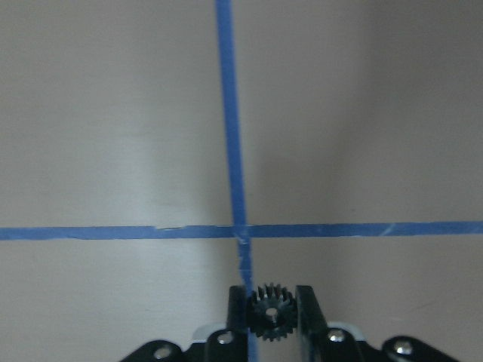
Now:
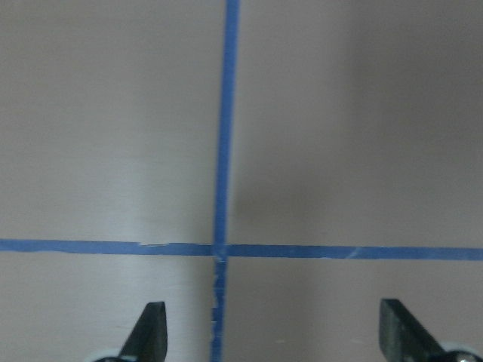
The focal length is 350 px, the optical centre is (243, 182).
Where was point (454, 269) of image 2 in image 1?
out of view
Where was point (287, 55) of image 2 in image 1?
out of view
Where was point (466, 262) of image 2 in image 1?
out of view
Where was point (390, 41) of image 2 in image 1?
out of view
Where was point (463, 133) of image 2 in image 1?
out of view
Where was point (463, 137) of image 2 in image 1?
out of view
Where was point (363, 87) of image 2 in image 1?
out of view
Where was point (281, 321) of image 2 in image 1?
out of view
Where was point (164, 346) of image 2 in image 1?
on the gripper
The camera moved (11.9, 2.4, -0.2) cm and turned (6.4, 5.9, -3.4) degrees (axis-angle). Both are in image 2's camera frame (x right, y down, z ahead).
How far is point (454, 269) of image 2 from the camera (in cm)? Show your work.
Match in image 1: out of view, so can't triangulate
Depth ~ 26.5 cm
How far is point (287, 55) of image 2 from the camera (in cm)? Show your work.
Match in image 1: out of view, so can't triangulate
Depth ~ 24.2 cm
